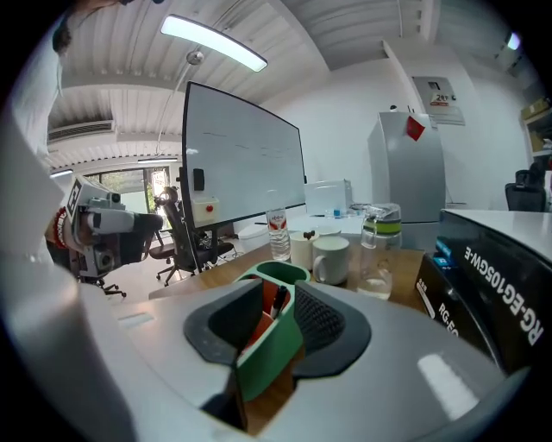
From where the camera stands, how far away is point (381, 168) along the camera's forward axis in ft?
2.860

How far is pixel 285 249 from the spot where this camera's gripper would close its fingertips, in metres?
0.311

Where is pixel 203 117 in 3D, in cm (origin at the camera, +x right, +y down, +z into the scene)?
(-43.1, -58.9, 58.9)

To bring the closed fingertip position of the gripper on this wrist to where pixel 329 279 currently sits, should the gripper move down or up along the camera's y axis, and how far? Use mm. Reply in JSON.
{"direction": "down", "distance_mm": 77}

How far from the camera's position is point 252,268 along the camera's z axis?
198 millimetres

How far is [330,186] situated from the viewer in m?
0.840

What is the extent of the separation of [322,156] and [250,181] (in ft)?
3.917

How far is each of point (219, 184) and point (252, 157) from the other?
0.333 metres

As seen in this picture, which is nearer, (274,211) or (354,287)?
(354,287)

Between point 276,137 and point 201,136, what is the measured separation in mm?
679

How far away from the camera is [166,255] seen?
150.0 cm

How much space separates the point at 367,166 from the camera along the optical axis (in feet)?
4.105

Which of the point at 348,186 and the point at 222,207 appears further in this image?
the point at 348,186

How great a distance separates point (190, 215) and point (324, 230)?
2.048ft

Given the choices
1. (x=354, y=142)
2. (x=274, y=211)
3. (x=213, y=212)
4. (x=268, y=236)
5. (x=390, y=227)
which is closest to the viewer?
(x=390, y=227)

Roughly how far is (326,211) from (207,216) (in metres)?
0.737

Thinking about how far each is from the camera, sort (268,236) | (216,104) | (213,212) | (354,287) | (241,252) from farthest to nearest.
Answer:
(241,252)
(268,236)
(216,104)
(213,212)
(354,287)

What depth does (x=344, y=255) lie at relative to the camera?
0.821ft

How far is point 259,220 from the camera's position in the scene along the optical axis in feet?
8.434

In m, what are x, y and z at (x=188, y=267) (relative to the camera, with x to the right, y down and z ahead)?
(-0.947, 0.517, 1.179)

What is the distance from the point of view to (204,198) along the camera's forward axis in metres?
0.616

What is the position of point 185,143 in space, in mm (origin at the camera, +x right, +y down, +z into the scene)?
(-480, -388, 536)

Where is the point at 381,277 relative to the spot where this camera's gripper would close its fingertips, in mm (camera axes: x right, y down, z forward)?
(182, 47, 68)

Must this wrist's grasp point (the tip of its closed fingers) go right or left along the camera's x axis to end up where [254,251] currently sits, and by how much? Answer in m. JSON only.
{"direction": "left", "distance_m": 0.089}

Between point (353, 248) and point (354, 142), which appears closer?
point (353, 248)

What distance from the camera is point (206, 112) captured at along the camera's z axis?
1.946 ft

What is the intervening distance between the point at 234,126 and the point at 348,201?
3.086ft
